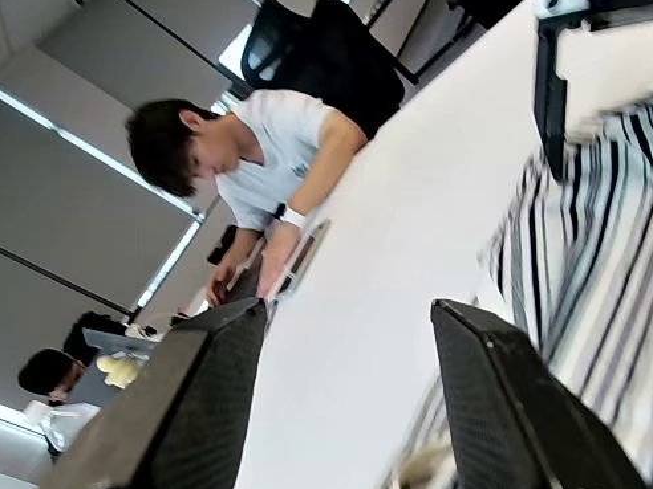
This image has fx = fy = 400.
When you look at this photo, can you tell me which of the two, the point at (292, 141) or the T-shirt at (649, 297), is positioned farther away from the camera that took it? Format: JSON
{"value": "point at (292, 141)"}

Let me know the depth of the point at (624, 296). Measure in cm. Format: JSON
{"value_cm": 17.5}

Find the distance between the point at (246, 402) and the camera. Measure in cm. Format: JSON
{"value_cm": 8.7}

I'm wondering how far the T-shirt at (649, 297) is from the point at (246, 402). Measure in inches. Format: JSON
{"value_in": 7.0}

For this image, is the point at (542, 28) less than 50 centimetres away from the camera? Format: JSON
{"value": true}

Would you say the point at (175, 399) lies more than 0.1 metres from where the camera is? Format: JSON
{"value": false}

